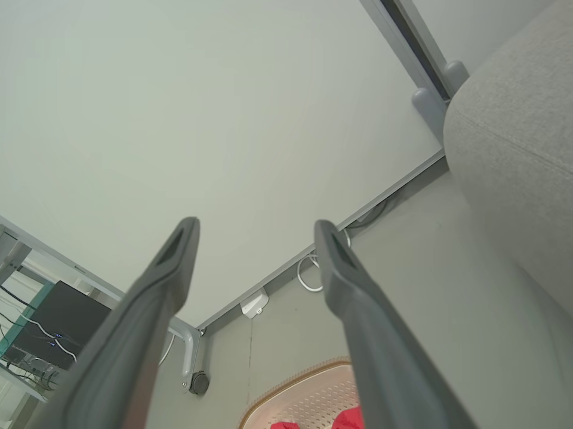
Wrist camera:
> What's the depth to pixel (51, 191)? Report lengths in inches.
26.3 inches.
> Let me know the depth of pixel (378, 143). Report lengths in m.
0.696 meters.
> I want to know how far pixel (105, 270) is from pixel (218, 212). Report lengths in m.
0.399 meters.
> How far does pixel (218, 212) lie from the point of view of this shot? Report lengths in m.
0.748 meters.
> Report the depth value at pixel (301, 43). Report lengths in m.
0.567 meters.
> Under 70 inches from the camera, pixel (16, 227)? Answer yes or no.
Yes.
